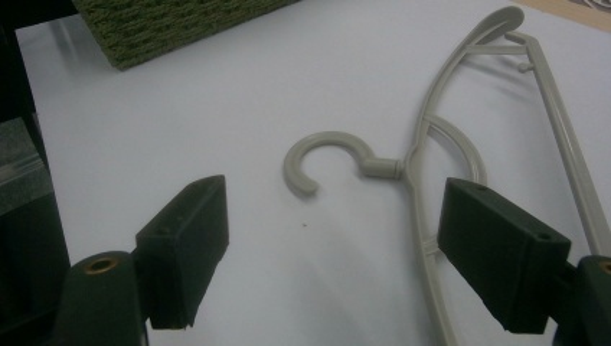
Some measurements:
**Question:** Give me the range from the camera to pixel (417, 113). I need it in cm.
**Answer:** That's 26.0 cm.

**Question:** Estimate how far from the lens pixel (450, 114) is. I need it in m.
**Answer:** I'd estimate 0.257 m.

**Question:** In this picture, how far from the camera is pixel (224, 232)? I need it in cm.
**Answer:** 9.6 cm from the camera.

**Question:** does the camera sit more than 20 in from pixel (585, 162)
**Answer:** No

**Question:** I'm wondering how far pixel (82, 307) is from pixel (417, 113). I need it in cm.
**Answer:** They're about 25.6 cm apart.

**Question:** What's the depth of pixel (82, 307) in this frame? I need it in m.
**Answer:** That's 0.053 m.

